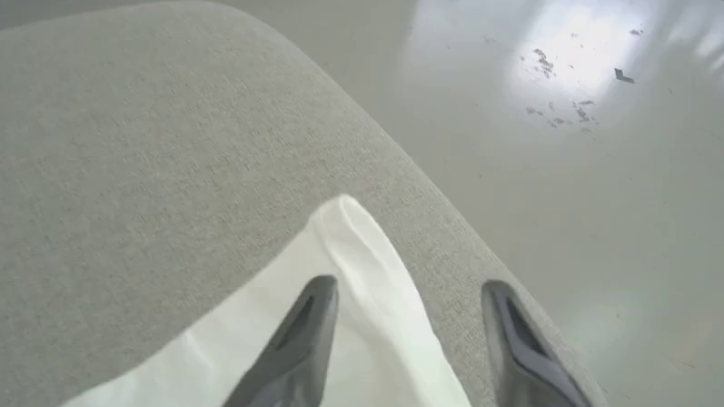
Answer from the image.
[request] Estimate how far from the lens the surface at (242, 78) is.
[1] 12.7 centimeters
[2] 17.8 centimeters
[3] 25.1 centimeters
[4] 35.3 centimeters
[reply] [4] 35.3 centimeters
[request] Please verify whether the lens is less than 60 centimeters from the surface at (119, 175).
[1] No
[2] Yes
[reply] [2] Yes
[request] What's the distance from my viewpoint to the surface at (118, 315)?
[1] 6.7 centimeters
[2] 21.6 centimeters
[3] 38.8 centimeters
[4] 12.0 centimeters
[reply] [2] 21.6 centimeters
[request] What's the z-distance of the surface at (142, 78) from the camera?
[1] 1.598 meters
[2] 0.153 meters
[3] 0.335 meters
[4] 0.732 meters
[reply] [3] 0.335 meters
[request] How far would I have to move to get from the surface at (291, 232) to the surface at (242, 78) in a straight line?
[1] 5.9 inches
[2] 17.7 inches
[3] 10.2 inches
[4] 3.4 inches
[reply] [1] 5.9 inches
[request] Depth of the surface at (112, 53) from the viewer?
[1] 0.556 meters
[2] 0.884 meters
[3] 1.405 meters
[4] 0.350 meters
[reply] [4] 0.350 meters
